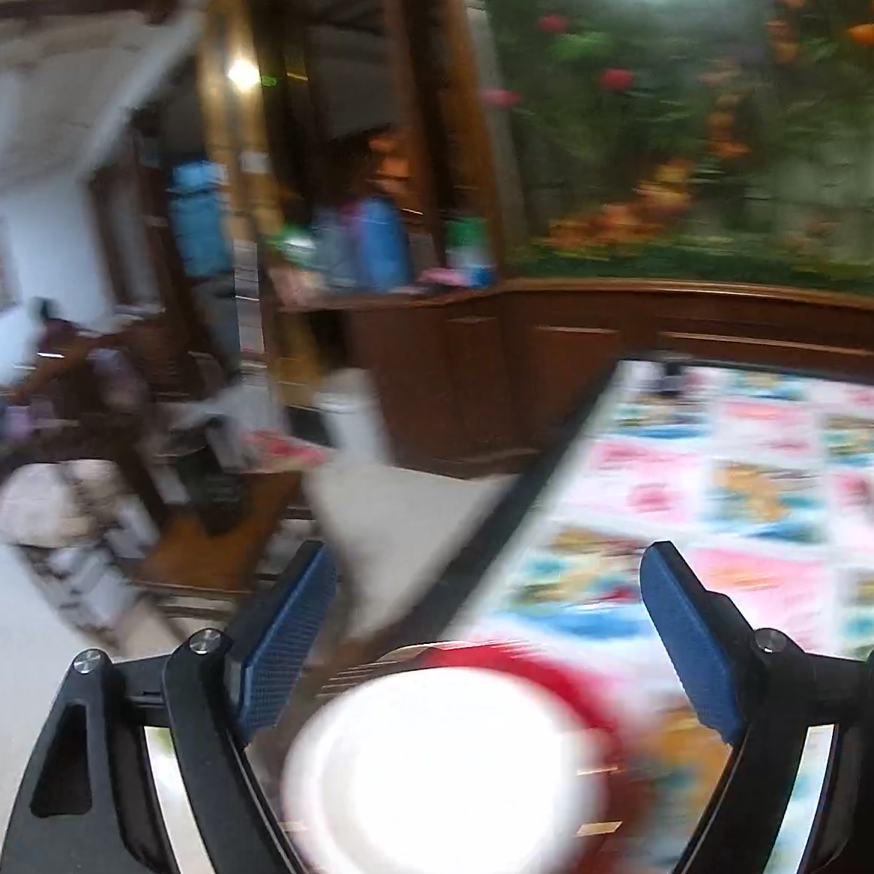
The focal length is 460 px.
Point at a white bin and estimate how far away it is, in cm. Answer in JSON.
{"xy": [345, 399], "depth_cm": 189.3}
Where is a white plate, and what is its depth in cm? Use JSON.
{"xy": [432, 778], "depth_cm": 17.9}
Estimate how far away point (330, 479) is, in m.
1.933
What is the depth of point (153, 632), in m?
1.174
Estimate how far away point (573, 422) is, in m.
0.600
